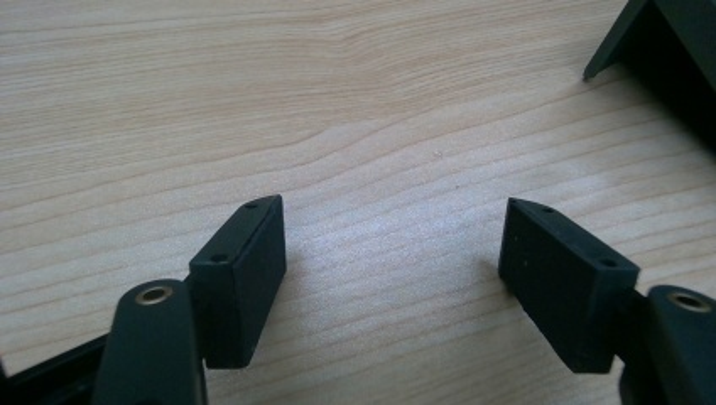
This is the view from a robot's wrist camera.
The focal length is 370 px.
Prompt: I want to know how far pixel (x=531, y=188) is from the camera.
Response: 0.127 m

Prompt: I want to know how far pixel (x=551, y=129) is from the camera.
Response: 0.139 m

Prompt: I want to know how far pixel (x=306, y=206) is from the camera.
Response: 0.123 m

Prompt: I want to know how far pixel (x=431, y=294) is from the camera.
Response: 0.109 m

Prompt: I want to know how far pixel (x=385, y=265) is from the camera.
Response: 0.114 m

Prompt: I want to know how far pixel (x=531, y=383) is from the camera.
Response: 0.098 m

